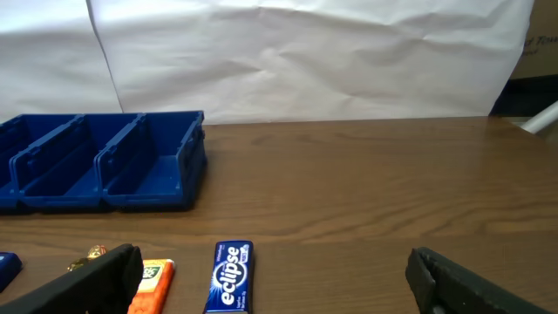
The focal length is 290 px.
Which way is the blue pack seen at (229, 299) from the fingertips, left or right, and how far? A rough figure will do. left 4 cm
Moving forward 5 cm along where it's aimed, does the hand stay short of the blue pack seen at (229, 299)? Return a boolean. true
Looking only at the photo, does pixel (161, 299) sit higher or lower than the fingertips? lower
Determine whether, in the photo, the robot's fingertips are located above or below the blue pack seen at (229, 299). above
